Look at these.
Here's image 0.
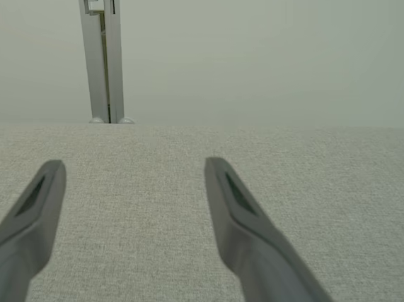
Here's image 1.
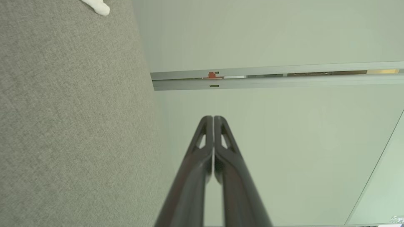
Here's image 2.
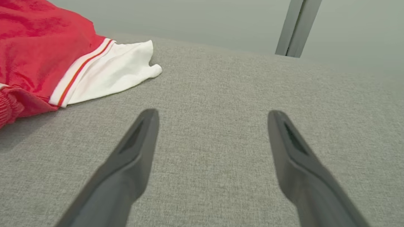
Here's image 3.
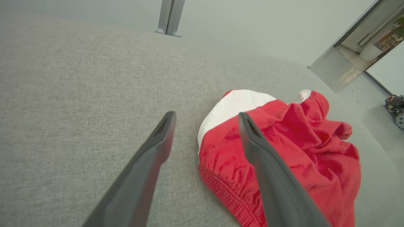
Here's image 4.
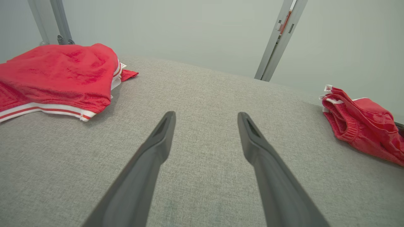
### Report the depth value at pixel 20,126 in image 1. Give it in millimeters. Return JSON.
{"estimate_mm": 145}

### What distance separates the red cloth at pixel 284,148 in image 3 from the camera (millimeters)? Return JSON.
{"estimate_mm": 189}

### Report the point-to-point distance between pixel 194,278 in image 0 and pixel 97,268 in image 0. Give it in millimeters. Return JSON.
{"estimate_mm": 70}

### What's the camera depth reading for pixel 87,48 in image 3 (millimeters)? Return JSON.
{"estimate_mm": 219}

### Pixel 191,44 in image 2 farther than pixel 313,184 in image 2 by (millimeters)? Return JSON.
{"estimate_mm": 362}

